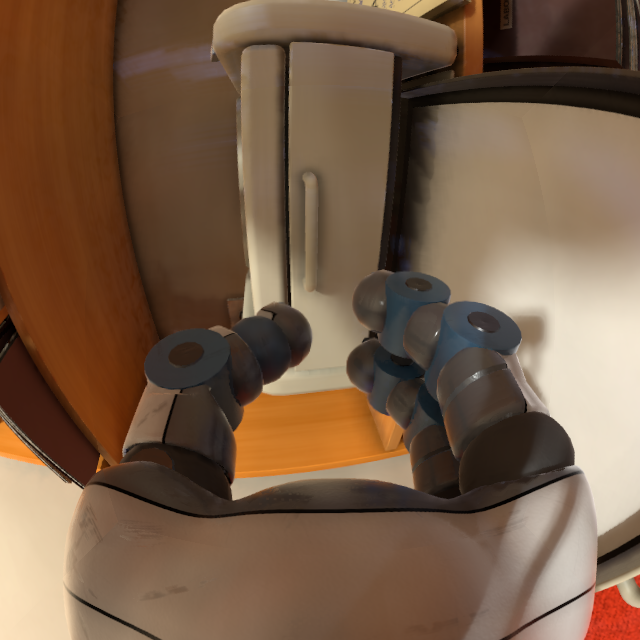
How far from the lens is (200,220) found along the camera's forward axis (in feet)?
1.629

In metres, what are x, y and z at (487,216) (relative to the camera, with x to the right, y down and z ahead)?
(0.102, -0.063, 0.154)

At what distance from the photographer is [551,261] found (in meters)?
0.112

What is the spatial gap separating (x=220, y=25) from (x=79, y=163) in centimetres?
31.1

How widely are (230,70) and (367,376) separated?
0.928 feet

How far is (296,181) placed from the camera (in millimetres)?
188

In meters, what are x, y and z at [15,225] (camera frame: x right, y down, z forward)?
(-0.311, -0.097, 0.180)

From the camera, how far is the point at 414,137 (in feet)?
0.724

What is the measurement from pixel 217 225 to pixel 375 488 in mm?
547

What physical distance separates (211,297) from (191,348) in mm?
544

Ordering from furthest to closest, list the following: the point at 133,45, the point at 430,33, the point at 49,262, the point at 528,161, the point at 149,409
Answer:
the point at 133,45
the point at 49,262
the point at 430,33
the point at 528,161
the point at 149,409

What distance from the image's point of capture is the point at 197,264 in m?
0.543

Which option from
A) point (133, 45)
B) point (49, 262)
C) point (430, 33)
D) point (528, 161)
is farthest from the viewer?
point (133, 45)

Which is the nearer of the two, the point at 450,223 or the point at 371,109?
the point at 371,109

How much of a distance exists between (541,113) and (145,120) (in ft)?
1.798

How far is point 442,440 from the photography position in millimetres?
76

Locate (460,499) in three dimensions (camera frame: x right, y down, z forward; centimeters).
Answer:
(2.3, 2.9, 3.9)

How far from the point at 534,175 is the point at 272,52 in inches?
6.87

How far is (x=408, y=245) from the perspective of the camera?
267 millimetres

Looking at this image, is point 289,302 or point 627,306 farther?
point 289,302

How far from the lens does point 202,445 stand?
5.8 centimetres

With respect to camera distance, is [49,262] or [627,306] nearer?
[627,306]

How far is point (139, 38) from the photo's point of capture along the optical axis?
0.275m
